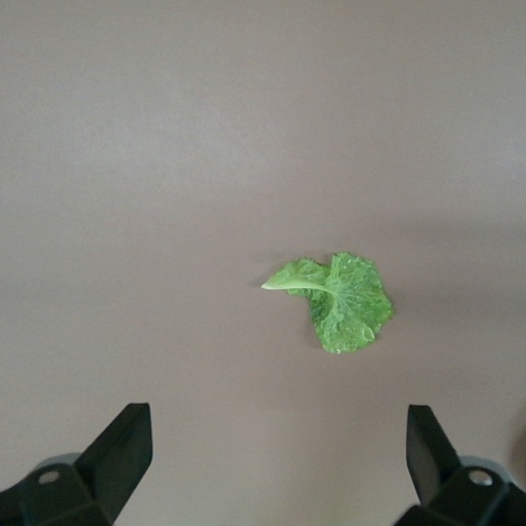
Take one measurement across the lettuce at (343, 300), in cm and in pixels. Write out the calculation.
Real size ~ 14.3 cm
Edge pixels: (301, 258), (376, 333)
Size in the image = sqrt((376 - 301)**2 + (333 - 258)**2) = 106 px
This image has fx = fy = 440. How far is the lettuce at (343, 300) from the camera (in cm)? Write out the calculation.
Depth = focal length * real size / size in the image = 440 * 14.3 / 106 = 59.4 cm
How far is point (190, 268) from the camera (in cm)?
58.5
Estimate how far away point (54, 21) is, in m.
0.53
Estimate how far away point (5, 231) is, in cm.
58.0
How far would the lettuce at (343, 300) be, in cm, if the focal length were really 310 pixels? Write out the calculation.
Depth = focal length * real size / size in the image = 310 * 14.3 / 106 = 41.8 cm
